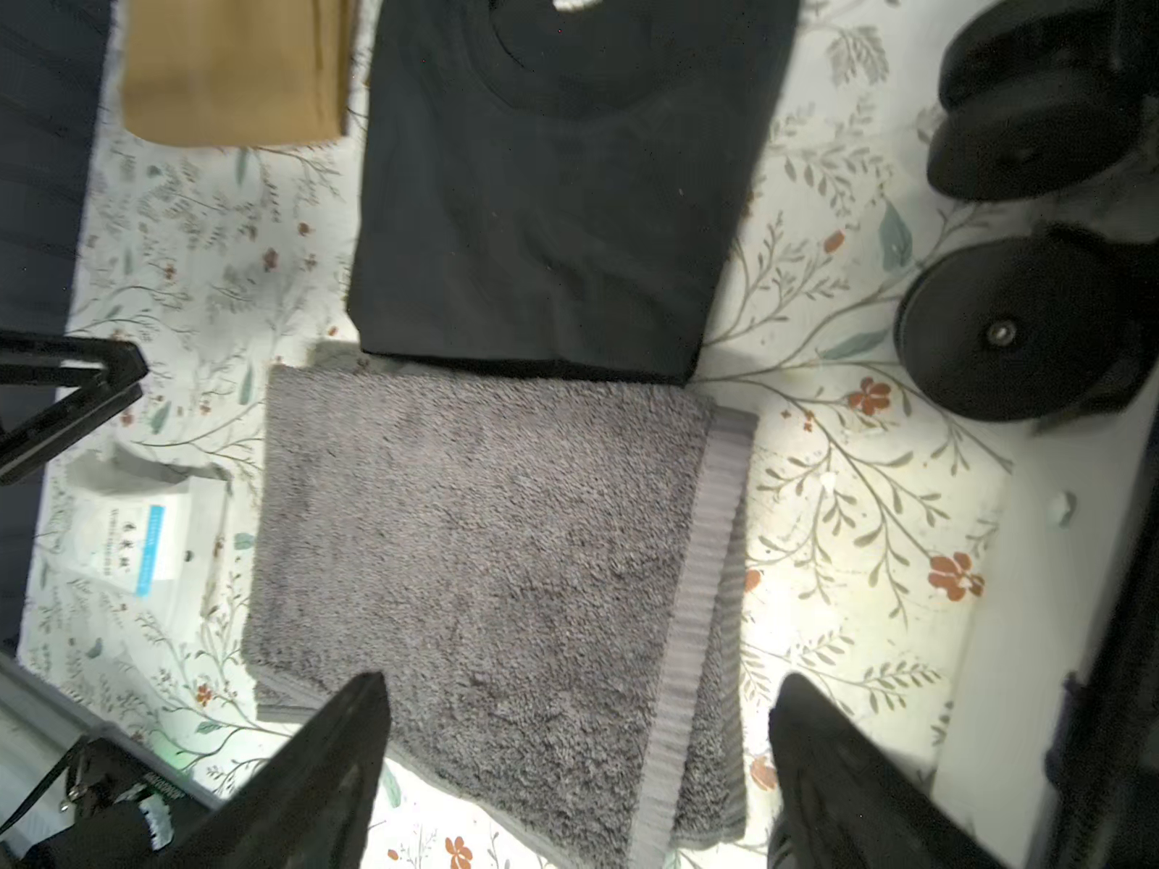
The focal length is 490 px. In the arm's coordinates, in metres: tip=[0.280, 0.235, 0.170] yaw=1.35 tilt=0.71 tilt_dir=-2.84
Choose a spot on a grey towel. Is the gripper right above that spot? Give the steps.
Grey towel: at (501, 529)
Spot straight below the gripper: (690, 588)
Gap right in the image ≈ -0.090 m
Gap up in the image ≈ 0.021 m
Image right, in the arm's axes = (cos(yaw), sin(yaw)) = (cos(1.35), sin(1.35)) = (0.219, 0.976)
Image up, in the arm's axes = (-sin(yaw), cos(yaw)) = (-0.976, 0.219)
Move = gap right · image right + gap up · image up = -0.090 · (0.219, 0.976) + 0.021 · (-0.976, 0.219) = (-0.040, -0.083) m
New position = tip + move = (0.280, 0.235) + (-0.040, -0.083) = (0.240, 0.152) m
Length of the move = √((-0.040)² + (-0.083)²) = 0.092 m
Lined up (within 0.02 m)? 0.092 ≥ 0.02, so no
